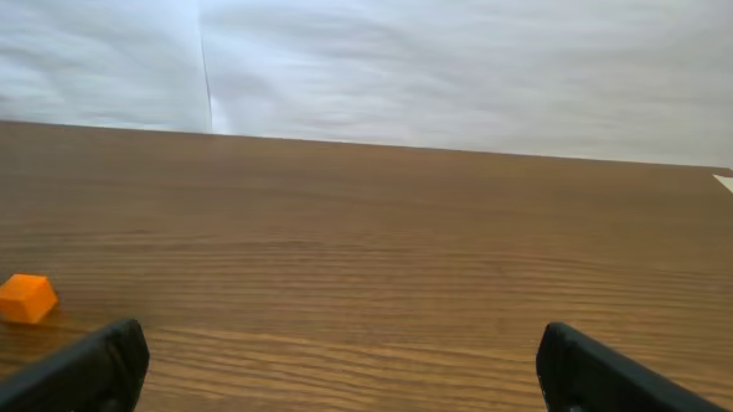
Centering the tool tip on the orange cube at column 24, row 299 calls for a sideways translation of 24.2 cm to the left.
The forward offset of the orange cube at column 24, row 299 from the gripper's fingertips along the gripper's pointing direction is 16.2 cm.
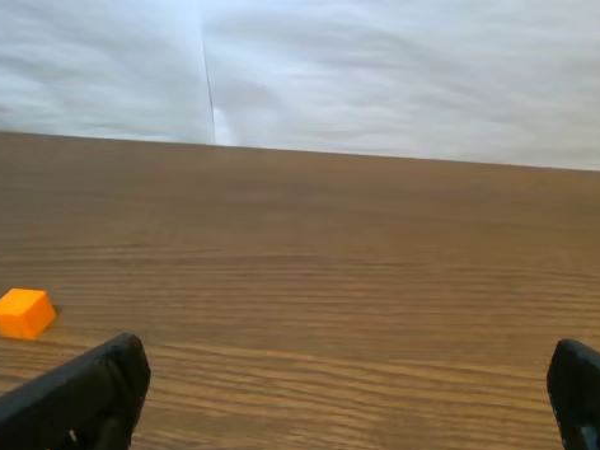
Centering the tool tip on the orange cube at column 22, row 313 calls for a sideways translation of 24.2 cm to the left.
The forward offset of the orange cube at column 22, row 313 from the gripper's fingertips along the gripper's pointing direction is 16.2 cm.
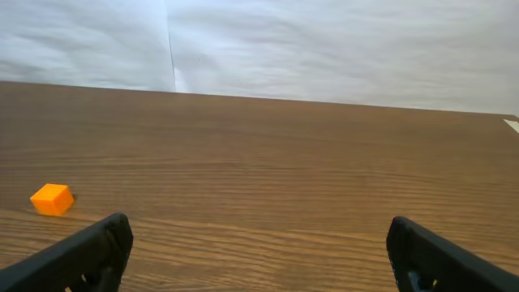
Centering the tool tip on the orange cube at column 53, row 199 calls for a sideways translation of 24.1 cm to the left.
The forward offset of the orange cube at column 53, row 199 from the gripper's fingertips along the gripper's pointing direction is 16.3 cm.
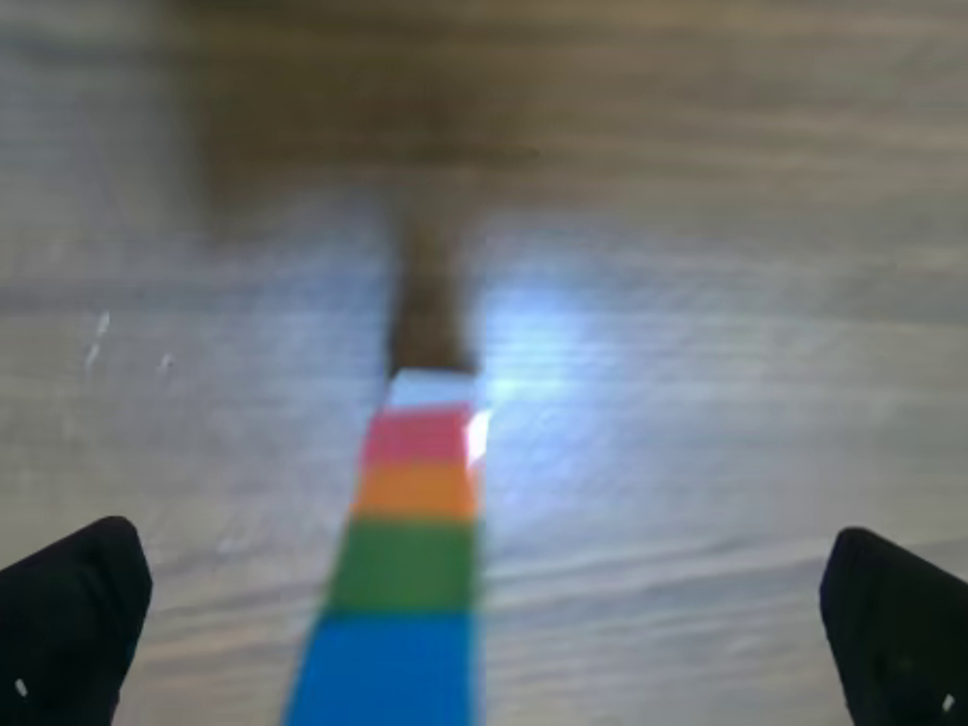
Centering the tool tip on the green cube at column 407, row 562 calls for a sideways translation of 1.4 cm to the left.
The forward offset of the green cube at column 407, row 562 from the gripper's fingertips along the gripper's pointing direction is 1.6 cm.
